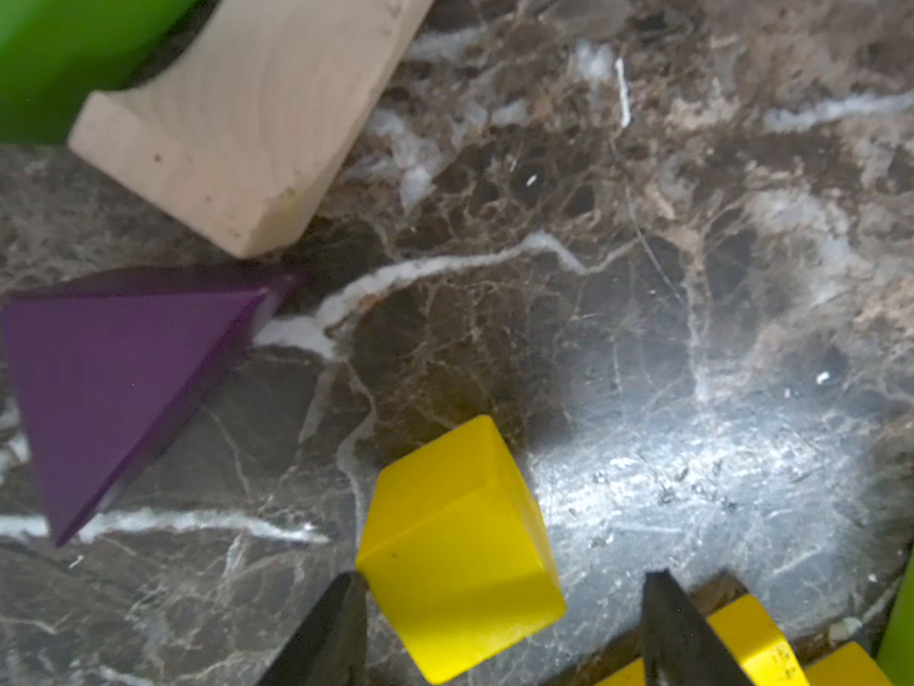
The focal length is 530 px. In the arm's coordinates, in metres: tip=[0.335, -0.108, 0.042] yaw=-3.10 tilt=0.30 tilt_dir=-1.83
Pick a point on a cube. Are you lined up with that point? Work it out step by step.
Cube: at (460, 549)
Spot straight below the gripper: (503, 597)
Offset right in the image ≈ -0.008 m
Offset up in the image ≈ 0.009 m
Image right, in the arm's axes = (cos(yaw), sin(yaw)) = (cos(-3.10), sin(-3.10)) = (-0.999, -0.042)
Image up, in the arm's axes = (-sin(yaw), cos(yaw)) = (0.042, -0.999)
Move = offset right × image right + offset up × image up = -0.008 × (-0.999, -0.042) + 0.009 × (0.042, -0.999) = (0.008, -0.009) m
New position = tip + move = (0.335, -0.108) + (0.008, -0.009) = (0.343, -0.117) m
Distance to move = √(0.008² + (-0.009)²) = 0.012 m
Lined up (within 0.02 m)? 0.012 < 0.02, so yes
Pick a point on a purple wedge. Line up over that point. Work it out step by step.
Purple wedge: at (118, 380)
Spot straight below the gripper: (503, 597)
Offset right in the image ≈ -0.061 m
Offset up in the image ≈ 0.041 m
Image right, in the arm's axes = (cos(yaw), sin(yaw)) = (cos(-3.10), sin(-3.10)) = (-0.999, -0.042)
Image up, in the arm's axes = (-sin(yaw), cos(yaw)) = (0.042, -0.999)
Move = offset right × image right + offset up × image up = -0.061 × (-0.999, -0.042) + 0.041 × (0.042, -0.999) = (0.063, -0.038) m
New position = tip + move = (0.335, -0.108) + (0.063, -0.038) = (0.398, -0.146) m
Distance to move = √(0.063² + (-0.038)²) = 0.074 m
Lined up before the move (within 0.02 m)? 0.074 ≥ 0.02, so no
